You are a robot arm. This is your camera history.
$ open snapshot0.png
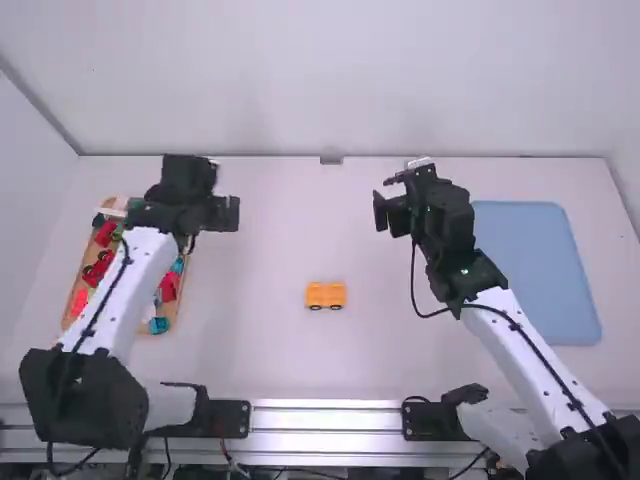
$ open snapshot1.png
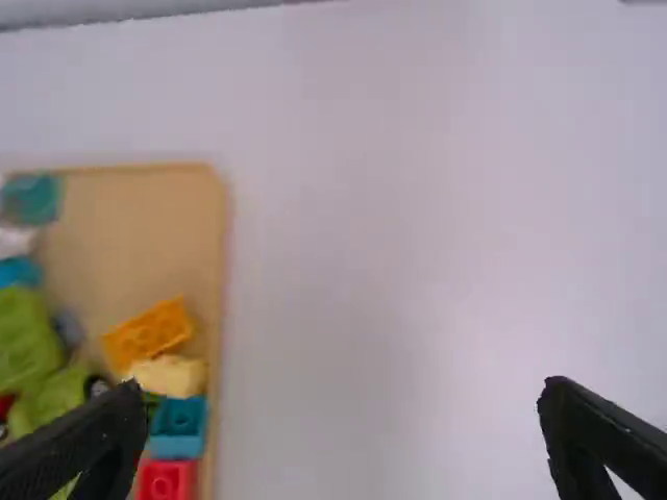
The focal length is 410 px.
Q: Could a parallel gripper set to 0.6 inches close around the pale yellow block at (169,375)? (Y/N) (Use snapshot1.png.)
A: N.
